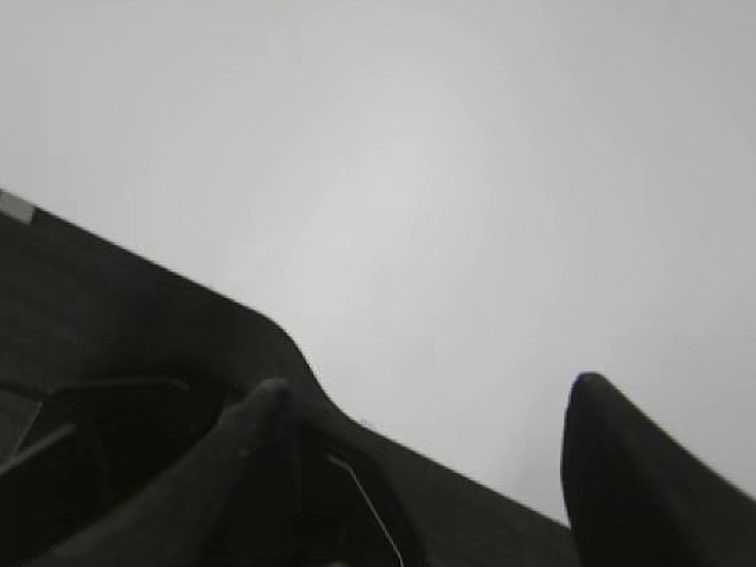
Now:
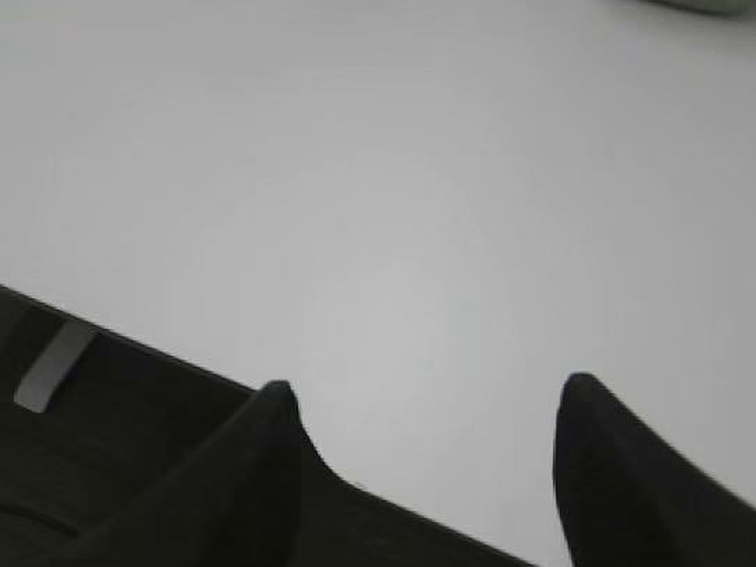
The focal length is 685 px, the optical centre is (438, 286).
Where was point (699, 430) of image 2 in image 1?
[745, 377]
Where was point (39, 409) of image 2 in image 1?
[24, 218]
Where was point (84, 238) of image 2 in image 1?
[27, 101]
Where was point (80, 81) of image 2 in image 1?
out of view
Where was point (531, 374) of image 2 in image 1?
[561, 302]
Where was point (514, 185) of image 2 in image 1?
[557, 53]
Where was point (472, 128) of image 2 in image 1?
out of view
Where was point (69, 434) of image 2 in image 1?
[58, 246]
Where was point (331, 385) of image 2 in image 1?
[331, 304]
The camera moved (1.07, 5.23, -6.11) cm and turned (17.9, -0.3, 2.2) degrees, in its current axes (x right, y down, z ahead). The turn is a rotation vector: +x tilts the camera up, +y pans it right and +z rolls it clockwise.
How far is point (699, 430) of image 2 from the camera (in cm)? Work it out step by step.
In image 1: (745, 377)
Lens distortion: small
With the camera's turn undone = (745, 377) rotated by (-17.9, 0.3, -2.2) degrees = (787, 599)
Shift in y = 599 − 430 = 169 px
Pixels from centre = 599 − 286 = 313 px
Depth = (focal length × move down − pixels from centre × move ahead) ÷ shift = (685 × 5.23 − 313 × (-6.11)) ÷ 169 = (3582.55 − (-1912.43)) ÷ 169 = 5494.98 ÷ 169 = 32.5 cm
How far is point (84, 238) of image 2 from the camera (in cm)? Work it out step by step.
In image 1: (27, 101)
Lens distortion: small
With the camera's turn undone = (27, 101) rotated by (-17.9, 0.3, -2.2) degrees = (42, 335)
Shift in y = 335 − 238 = 97 px
Pixels from centre = 335 − 286 = 49 px
Depth = (focal length × move down − pixels from centre × move ahead) ÷ shift = (685 × 5.23 − 49 × (-6.11)) ÷ 97 = (3582.55 − (-299.39)) ÷ 97 = 3881.94 ÷ 97 = 40.0 cm
